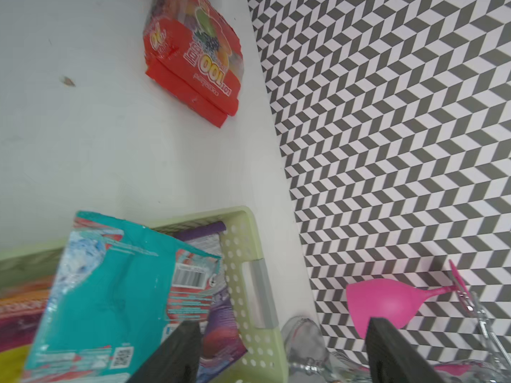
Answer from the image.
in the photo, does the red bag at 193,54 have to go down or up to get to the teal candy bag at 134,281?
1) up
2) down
2
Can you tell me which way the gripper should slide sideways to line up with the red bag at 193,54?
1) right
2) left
2
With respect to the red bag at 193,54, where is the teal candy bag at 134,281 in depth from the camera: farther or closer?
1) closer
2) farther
1
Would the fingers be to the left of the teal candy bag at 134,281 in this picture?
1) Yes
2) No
2
